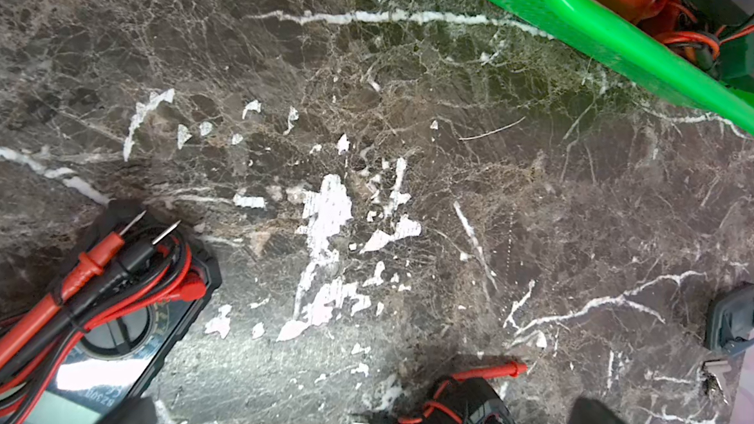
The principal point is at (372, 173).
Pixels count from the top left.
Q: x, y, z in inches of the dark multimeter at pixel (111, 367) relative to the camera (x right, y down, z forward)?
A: [-4.7, 3.4, 8.2]
